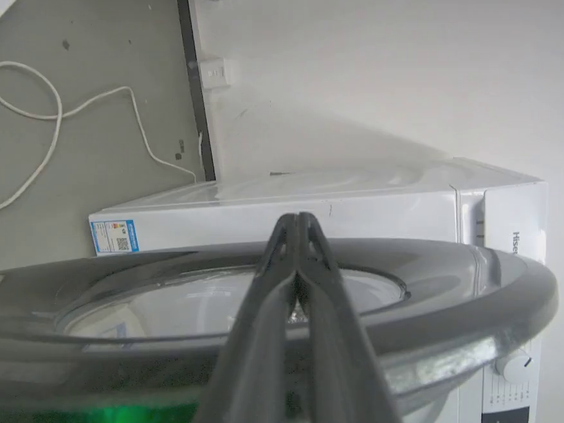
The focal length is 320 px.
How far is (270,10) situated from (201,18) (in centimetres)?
25.4

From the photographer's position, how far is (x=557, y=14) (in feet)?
2.72

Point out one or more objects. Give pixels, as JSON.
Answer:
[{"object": "looped cable", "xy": [53, 107]}]

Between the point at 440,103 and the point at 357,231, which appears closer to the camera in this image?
the point at 357,231

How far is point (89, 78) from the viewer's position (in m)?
0.72

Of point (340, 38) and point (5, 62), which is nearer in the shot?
point (5, 62)

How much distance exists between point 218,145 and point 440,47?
810 millimetres

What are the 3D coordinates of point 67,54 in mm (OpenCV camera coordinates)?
(-458, -335, 670)

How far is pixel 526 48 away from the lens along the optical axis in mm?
867

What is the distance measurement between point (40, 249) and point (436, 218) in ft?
2.38

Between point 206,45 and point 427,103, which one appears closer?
point 427,103

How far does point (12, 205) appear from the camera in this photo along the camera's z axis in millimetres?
561

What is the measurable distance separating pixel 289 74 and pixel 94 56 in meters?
0.58

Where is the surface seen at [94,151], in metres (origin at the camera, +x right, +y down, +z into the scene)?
(-0.424, -0.136, 0.725)

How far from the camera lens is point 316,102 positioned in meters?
1.05

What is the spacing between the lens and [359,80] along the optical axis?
100.3 cm

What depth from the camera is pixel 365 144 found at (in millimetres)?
1028

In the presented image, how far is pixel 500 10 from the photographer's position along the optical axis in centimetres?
86.6
